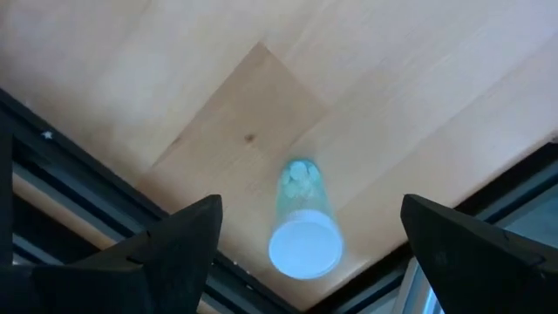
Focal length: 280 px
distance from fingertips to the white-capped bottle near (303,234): 15 mm
